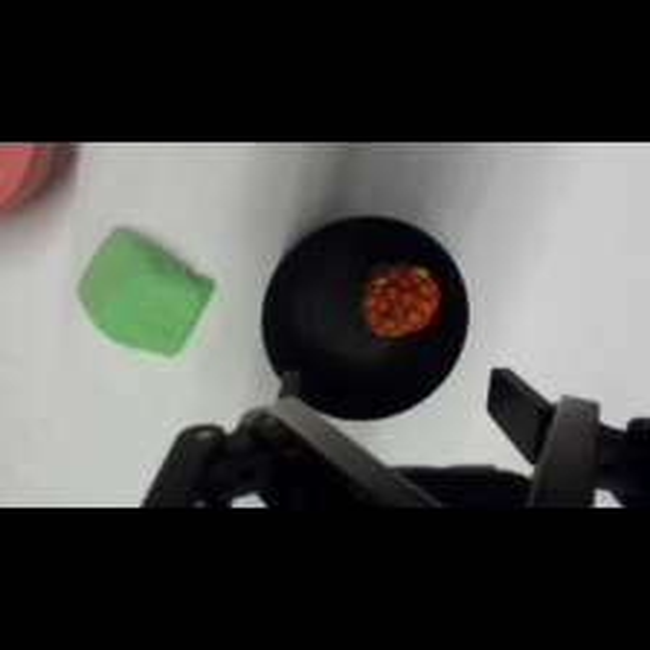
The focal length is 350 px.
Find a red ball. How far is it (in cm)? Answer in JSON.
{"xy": [401, 300], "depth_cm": 30.5}
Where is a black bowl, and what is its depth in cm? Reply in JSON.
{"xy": [311, 364], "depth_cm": 33.8}
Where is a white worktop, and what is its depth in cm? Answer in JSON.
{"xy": [581, 233], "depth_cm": 35.5}
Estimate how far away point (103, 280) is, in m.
0.292
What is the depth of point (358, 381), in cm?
34.6
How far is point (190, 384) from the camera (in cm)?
35.0
